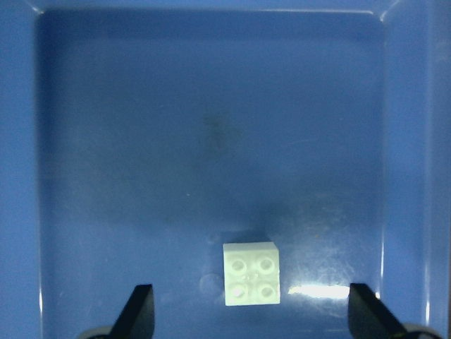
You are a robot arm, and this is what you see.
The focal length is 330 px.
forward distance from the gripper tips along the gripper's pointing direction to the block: 0.037 meters
